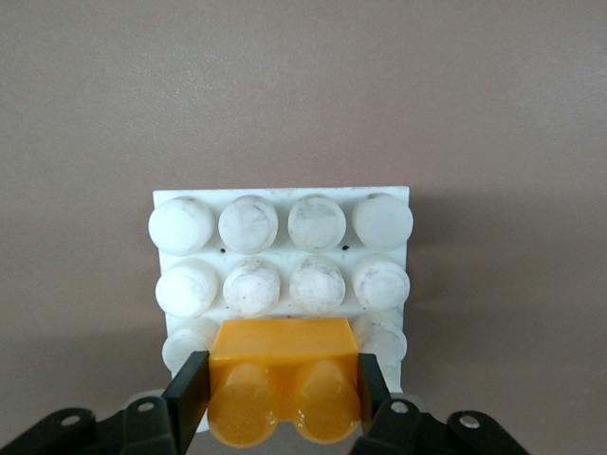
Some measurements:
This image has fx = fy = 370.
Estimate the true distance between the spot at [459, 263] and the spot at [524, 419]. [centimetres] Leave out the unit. 11.2
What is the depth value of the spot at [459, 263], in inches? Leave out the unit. 7.8
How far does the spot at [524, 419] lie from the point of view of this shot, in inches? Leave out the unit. 8.8
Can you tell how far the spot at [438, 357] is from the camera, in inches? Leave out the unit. 8.3
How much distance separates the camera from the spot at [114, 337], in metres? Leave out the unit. 0.201
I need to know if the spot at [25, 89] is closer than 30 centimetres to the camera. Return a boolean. true
